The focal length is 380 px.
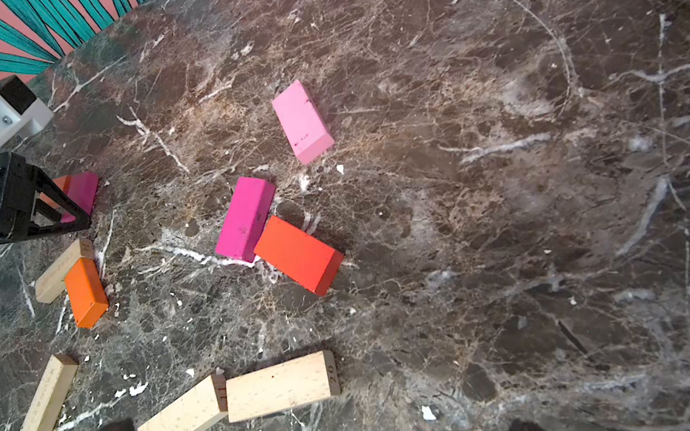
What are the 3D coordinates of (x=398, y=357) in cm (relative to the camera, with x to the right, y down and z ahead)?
(3.0, 7.7, 22.0)

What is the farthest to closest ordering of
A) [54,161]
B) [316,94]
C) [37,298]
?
[54,161] → [37,298] → [316,94]

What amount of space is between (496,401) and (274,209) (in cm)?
18.7

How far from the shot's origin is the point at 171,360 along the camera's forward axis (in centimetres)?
28.8

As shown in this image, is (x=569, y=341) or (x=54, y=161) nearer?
(x=569, y=341)

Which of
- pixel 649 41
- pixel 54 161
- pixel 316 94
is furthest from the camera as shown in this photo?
pixel 54 161

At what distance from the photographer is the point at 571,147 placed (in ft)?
0.718

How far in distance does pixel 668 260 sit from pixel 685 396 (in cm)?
5.5

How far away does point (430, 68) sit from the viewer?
0.273 meters

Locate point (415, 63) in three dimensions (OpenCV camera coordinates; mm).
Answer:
(50, -102, 280)

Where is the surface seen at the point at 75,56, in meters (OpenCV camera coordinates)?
(-0.406, -0.222, 0.541)

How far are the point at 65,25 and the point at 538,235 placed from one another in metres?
0.694

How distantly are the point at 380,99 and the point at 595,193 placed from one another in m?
0.146

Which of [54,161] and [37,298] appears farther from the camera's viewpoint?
[54,161]

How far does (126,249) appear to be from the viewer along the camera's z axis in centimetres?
35.4

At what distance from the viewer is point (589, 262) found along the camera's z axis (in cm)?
19.8

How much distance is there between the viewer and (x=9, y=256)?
1.465 ft

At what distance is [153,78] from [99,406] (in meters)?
0.326

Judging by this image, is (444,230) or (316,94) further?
(316,94)

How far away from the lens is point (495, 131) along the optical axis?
0.239 metres

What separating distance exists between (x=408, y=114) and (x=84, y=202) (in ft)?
1.190

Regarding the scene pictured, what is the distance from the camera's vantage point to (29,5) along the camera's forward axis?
0.522 m

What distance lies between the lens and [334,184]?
0.276 metres
